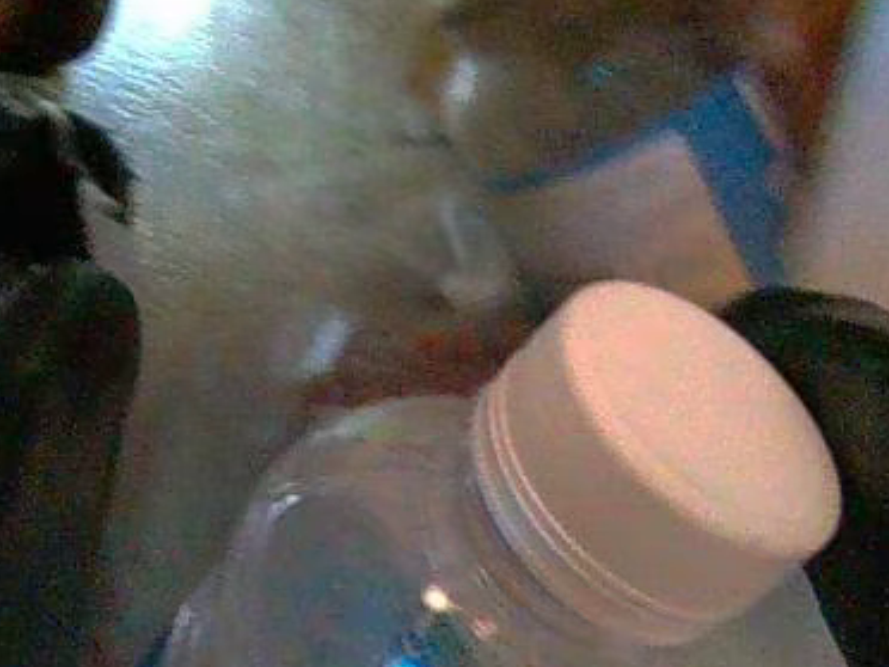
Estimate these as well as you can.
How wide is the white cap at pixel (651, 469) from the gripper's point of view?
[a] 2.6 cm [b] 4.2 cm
a
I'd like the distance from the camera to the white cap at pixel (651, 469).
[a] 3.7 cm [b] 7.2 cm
b
